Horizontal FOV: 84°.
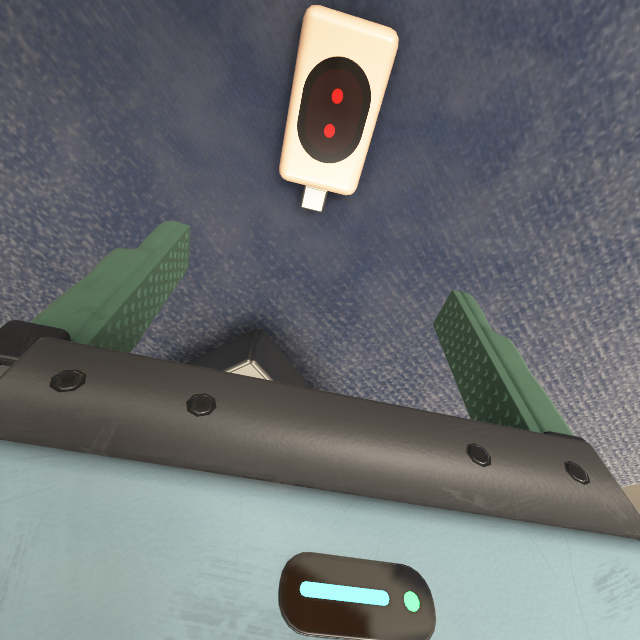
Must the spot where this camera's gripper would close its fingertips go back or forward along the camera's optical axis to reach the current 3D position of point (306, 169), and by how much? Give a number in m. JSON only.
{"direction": "forward", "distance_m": 0.078}

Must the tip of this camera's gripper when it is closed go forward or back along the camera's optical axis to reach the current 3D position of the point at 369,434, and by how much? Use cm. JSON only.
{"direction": "back", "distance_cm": 8.9}

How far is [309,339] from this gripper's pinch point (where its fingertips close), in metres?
0.182

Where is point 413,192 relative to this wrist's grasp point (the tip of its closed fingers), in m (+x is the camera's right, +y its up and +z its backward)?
(0.065, 0.072, -0.098)

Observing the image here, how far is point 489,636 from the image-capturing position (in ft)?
0.138

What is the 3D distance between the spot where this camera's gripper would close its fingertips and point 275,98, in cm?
14.0

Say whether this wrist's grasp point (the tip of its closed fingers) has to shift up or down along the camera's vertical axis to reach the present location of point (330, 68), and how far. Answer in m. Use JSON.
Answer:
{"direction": "up", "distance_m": 0.123}

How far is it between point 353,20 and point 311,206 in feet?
0.335

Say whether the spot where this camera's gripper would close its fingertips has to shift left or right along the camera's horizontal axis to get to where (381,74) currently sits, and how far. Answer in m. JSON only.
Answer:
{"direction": "right", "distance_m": 0.034}

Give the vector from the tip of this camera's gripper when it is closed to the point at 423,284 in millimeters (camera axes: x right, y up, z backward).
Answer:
(85, 12, -142)

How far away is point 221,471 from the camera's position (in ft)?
0.168

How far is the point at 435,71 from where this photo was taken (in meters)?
0.209

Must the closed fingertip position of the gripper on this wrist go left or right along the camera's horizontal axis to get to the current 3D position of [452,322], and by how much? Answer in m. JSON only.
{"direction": "right", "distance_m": 0.054}

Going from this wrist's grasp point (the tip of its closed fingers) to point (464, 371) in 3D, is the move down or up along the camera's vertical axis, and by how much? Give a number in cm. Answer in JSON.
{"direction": "down", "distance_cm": 3.6}

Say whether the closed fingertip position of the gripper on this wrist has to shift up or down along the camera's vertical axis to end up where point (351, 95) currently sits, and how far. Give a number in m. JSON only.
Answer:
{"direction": "up", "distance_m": 0.112}

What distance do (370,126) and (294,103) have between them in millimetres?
47

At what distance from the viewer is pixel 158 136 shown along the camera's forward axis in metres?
0.232

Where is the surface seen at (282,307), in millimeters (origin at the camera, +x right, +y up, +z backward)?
(-33, 11, -310)

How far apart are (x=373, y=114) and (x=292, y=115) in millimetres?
48

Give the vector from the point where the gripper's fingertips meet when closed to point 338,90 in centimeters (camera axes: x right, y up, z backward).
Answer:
(1.0, 11.5, -5.2)
